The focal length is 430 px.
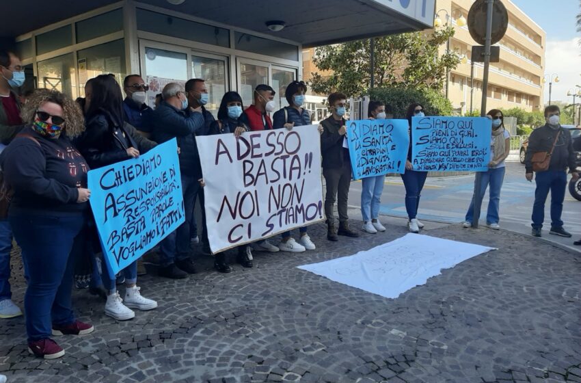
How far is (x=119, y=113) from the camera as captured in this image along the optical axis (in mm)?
3480

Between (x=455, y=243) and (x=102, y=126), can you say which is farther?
(x=455, y=243)

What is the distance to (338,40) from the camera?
895 cm

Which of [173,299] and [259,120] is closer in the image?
[173,299]

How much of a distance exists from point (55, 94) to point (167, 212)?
148cm

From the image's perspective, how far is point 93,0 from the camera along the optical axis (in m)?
5.96

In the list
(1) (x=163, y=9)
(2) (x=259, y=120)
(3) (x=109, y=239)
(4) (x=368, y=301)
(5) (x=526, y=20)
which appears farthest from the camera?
(5) (x=526, y=20)

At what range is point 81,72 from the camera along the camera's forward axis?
6930 mm

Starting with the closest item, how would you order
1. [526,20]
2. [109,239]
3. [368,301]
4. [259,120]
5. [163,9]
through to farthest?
[109,239] < [368,301] < [259,120] < [163,9] < [526,20]

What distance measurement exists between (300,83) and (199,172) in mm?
1811

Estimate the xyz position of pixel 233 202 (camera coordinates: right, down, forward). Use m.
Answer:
(-0.62, 0.11, 4.67)

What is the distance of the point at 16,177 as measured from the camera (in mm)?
2594

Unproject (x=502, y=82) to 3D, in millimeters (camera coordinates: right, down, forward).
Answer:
(24362, -12514, 49688)

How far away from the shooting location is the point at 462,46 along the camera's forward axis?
40156 millimetres

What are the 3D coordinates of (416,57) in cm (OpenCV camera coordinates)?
(501, -533, 1719)

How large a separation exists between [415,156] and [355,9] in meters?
2.51

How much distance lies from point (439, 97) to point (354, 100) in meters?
4.57

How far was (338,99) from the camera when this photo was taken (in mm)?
5871

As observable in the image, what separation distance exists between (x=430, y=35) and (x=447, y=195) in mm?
10303

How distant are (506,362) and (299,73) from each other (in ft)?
24.9

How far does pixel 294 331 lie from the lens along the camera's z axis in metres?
3.29

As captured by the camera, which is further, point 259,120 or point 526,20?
point 526,20

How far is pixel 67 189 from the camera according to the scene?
2.77 m
